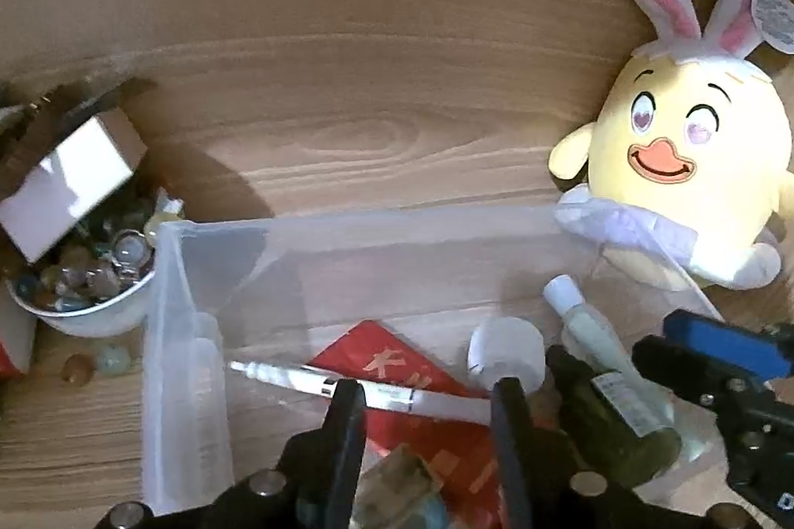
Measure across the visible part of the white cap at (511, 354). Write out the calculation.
Physical span ≈ 3.8 cm
Opposite edges: (468, 351), (544, 357)
Apparent span = sqrt((544 - 468)^2 + (357 - 351)^2) = 76 px
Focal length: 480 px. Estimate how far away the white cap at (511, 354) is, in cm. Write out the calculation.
Distance from the camera = focal length * physical span / apparent span = 480 * 3.8 / 76 = 24.0 cm
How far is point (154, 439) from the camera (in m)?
0.121
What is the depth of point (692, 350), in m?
0.157
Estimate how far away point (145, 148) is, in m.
0.236
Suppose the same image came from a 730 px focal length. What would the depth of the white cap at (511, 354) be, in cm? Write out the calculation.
Distance from the camera = focal length * physical span / apparent span = 730 * 3.8 / 76 = 36.5 cm
